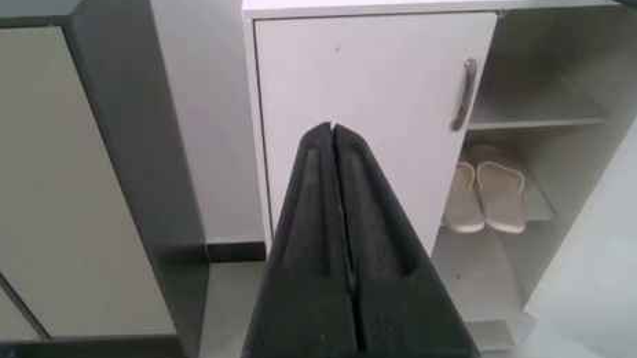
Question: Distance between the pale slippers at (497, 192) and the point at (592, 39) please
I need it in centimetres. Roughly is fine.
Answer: Approx. 27 cm.

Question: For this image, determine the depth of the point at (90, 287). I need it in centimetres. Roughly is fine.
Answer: Approx. 70 cm.

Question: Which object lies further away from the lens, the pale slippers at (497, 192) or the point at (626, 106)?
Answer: The pale slippers at (497, 192).

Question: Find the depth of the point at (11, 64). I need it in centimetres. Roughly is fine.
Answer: Approx. 44 cm.

